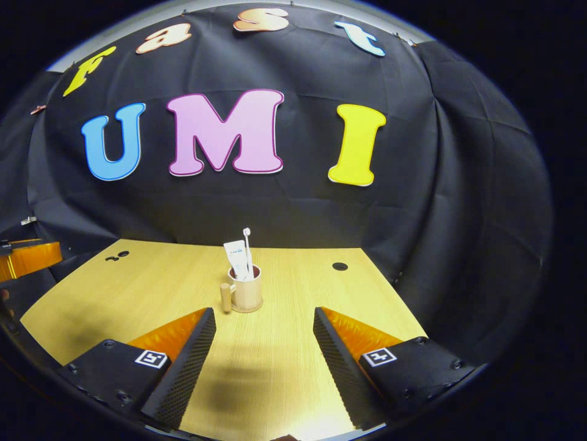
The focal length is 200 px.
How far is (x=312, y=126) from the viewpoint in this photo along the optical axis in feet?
1.802

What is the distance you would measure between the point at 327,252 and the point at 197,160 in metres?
0.593

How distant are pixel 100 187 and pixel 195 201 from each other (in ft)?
1.473

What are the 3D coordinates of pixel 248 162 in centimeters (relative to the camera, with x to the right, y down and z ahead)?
(-13.2, -20.4, 56.8)

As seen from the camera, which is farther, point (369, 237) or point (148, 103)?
point (369, 237)

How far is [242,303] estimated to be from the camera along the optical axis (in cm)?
41.9

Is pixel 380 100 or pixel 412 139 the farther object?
pixel 412 139

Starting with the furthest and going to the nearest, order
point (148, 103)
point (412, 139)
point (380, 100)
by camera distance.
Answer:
point (412, 139)
point (380, 100)
point (148, 103)

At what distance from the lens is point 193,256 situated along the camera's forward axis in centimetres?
63.6

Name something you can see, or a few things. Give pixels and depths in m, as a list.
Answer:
- cup [248, 294]: 0.415 m

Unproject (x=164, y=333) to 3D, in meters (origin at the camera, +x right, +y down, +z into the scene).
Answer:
(-0.076, 0.080, 0.083)

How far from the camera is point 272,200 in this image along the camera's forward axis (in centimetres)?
65.1

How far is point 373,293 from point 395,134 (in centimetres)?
60.1

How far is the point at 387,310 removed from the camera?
0.426 m

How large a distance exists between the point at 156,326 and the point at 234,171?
537 millimetres

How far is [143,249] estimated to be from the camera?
62.5 cm

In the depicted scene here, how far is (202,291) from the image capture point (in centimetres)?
45.6

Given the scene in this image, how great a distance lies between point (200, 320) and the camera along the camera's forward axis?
109 millimetres
